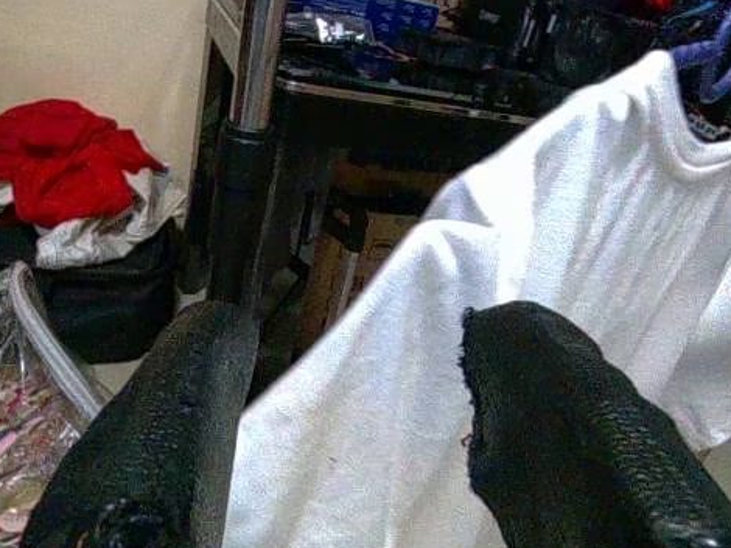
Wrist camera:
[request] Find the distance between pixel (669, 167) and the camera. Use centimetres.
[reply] about 31.0 centimetres
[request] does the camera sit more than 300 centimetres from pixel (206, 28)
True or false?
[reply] false
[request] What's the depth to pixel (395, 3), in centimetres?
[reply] about 108.7 centimetres
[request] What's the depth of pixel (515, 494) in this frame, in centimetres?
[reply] about 8.7 centimetres
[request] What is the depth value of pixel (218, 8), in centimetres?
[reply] about 110.2 centimetres
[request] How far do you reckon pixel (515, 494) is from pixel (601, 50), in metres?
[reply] about 1.080 metres
